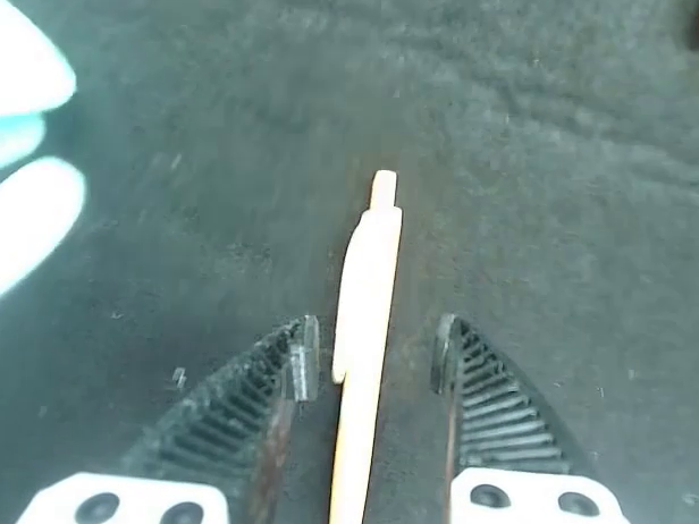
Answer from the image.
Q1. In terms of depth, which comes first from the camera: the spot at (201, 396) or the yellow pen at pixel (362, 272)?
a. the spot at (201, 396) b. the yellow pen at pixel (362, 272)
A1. a

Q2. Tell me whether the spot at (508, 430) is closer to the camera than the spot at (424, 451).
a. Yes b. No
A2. a

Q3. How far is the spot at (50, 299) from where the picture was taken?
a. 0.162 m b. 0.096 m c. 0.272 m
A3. a

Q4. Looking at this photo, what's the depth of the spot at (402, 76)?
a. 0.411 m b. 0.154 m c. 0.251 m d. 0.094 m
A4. b

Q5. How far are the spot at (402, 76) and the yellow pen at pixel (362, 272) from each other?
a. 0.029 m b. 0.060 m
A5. b

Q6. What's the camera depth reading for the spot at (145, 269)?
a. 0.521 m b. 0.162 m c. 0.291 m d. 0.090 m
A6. b

